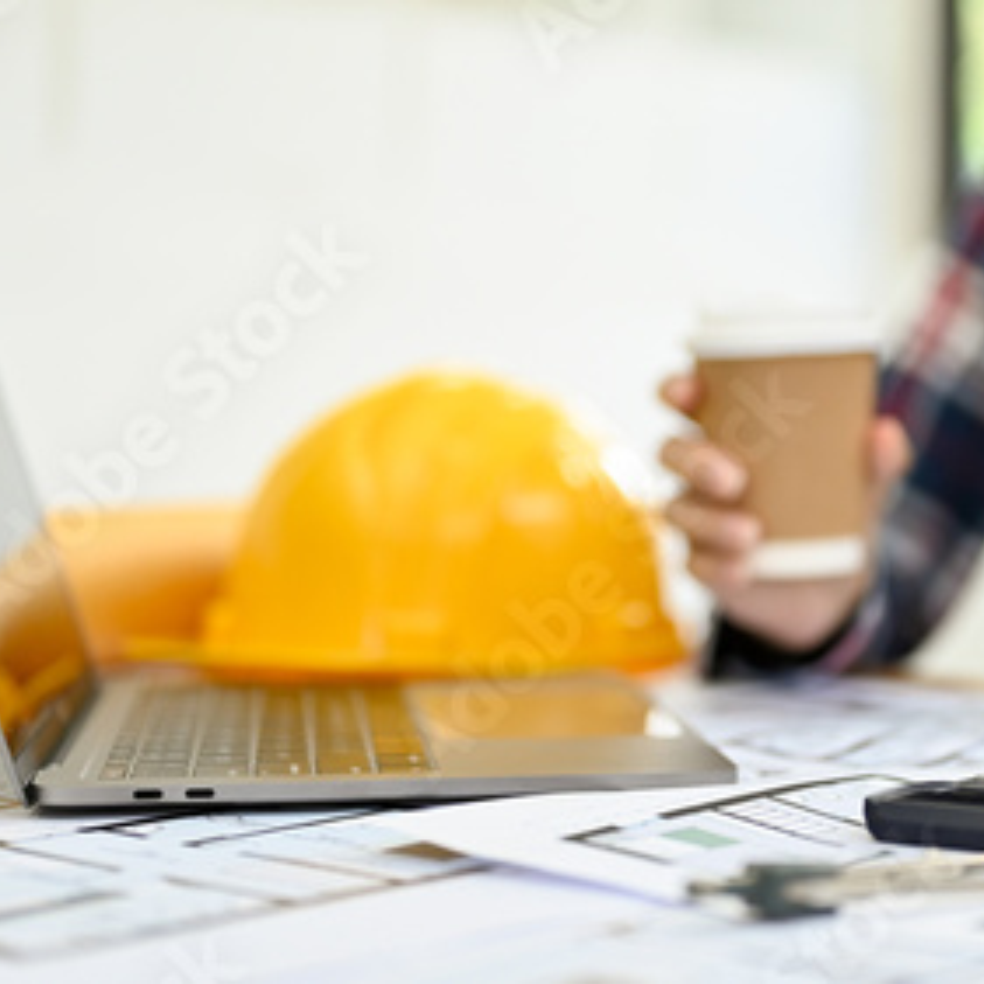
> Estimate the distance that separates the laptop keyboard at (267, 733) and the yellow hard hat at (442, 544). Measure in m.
0.23
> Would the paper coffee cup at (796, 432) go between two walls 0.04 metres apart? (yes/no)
no
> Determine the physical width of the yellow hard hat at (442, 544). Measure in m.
0.21
